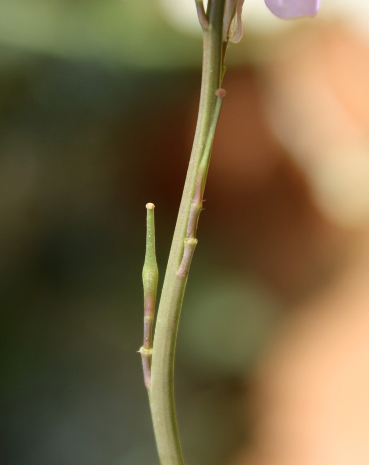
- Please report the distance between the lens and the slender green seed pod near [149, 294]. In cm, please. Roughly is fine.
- approx. 7 cm
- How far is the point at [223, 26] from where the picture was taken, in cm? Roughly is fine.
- approx. 6 cm
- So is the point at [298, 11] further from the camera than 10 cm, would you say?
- no
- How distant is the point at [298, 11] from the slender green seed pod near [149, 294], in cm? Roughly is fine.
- approx. 3 cm
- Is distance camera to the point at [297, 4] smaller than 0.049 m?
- no
